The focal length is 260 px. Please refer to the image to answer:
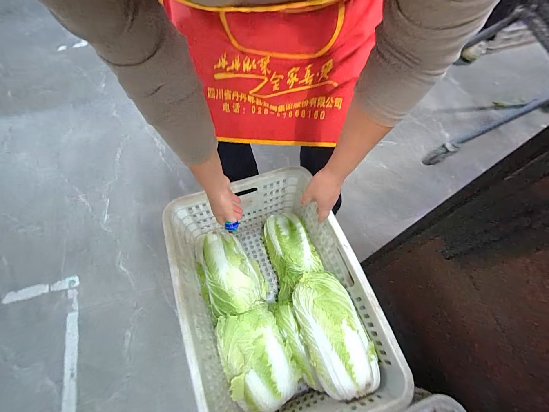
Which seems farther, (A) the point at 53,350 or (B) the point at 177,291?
(A) the point at 53,350

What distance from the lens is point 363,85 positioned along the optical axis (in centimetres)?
34.6

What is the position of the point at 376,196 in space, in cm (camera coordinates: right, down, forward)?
(44.6, -4.1, 113.7)

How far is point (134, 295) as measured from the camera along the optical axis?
2.984ft

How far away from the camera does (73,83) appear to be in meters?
1.351

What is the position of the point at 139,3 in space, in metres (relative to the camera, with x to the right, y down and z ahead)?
(-0.127, -0.190, 0.242)

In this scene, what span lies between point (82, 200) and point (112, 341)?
586 millimetres

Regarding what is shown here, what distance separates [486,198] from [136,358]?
1023 mm

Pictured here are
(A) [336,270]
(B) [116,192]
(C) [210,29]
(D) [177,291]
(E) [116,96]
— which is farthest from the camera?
(E) [116,96]

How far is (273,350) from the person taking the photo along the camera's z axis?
2.391 feet

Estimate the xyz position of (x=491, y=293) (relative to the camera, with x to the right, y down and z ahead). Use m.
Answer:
(0.348, 0.141, 0.417)

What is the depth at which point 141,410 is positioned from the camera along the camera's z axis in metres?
0.770

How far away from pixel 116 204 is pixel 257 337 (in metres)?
0.790

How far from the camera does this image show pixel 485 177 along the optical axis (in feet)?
1.285

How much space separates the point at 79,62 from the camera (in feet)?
4.678

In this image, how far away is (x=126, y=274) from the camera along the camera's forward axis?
942 mm

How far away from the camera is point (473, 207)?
41.1cm

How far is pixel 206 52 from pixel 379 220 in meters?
0.885

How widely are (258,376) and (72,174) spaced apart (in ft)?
3.703

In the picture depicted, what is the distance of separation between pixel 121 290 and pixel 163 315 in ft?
0.612

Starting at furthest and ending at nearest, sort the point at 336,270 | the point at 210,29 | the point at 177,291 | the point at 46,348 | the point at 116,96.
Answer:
the point at 116,96 > the point at 46,348 > the point at 336,270 > the point at 177,291 > the point at 210,29

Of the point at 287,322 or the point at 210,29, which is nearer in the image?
the point at 210,29

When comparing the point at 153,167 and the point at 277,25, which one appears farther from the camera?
the point at 153,167
